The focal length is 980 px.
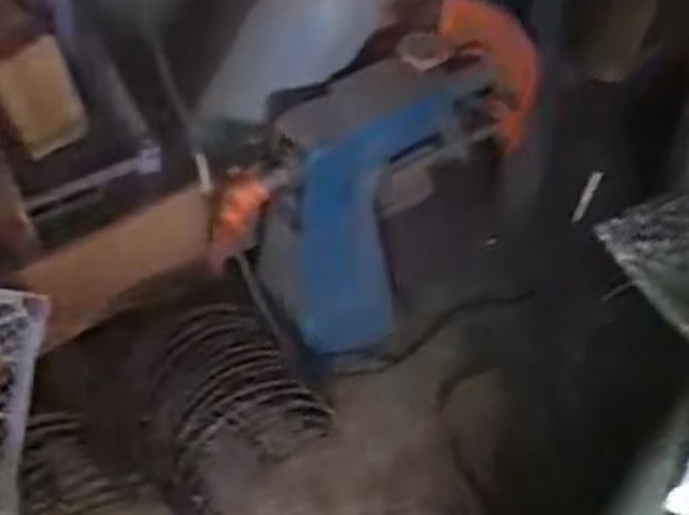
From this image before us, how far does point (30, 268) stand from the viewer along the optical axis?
1.380m

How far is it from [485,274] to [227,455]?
49.8 centimetres

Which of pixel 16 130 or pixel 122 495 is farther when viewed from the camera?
pixel 16 130

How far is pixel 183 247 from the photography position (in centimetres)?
139.8

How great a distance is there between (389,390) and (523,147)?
41.3cm

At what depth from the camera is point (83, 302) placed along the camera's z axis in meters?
1.430

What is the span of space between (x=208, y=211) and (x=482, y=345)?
0.472 metres

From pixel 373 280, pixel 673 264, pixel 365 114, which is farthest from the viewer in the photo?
pixel 373 280

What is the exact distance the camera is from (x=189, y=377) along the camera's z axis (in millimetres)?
1350

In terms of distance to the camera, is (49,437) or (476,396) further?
(476,396)

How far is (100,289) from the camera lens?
1.425m

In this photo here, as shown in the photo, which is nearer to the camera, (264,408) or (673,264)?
(673,264)

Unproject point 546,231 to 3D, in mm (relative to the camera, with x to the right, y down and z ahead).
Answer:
(296, -37, 1435)

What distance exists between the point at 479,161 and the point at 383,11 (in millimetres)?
302

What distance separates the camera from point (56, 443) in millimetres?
1325

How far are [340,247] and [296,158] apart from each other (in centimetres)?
18.8

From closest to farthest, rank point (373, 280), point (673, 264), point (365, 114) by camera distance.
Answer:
1. point (673, 264)
2. point (365, 114)
3. point (373, 280)

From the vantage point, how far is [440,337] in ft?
4.993

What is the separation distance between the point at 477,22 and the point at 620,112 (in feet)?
0.741

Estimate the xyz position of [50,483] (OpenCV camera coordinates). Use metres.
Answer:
(-0.398, 0.306, 1.308)

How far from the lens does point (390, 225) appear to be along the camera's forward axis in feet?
5.430

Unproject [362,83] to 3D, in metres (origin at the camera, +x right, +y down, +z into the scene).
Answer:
(0.024, -0.231, 1.312)

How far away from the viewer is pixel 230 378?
53.10 inches
